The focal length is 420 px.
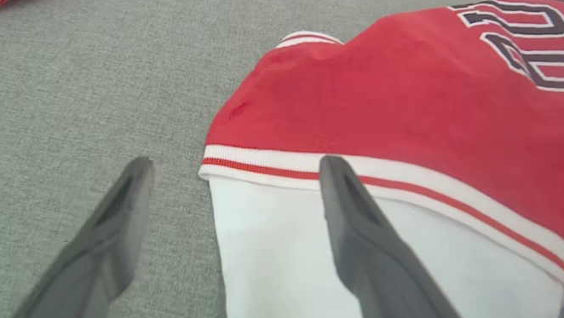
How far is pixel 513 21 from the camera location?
0.232 meters

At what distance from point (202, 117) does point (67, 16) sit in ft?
0.376

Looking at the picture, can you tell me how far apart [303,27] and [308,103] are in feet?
0.329

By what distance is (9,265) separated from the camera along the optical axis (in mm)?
148

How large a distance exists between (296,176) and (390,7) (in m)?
0.211

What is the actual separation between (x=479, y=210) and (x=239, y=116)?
0.111 metres

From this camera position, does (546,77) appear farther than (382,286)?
Yes

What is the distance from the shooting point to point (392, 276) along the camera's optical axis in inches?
3.01

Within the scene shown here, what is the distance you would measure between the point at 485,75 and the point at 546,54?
52mm

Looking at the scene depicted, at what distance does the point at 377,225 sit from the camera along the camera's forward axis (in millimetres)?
87

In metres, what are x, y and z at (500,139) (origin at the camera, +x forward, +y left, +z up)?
(0.189, -0.093, 0.008)

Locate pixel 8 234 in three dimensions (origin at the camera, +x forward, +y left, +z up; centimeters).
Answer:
(15.2, 10.9, -3.1)

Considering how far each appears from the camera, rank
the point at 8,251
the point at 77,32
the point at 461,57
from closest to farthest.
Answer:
the point at 8,251 < the point at 461,57 < the point at 77,32

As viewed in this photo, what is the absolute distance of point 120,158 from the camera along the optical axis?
0.182 metres

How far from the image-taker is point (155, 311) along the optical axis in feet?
0.504

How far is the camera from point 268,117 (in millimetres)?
200

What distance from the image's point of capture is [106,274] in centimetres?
7.5

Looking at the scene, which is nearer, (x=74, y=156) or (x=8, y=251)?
(x=8, y=251)

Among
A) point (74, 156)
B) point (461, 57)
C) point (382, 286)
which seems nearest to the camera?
point (382, 286)

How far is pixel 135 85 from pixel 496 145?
173mm

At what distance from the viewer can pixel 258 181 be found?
18.8 centimetres

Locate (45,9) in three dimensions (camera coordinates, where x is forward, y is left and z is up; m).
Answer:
(0.236, 0.144, 0.092)
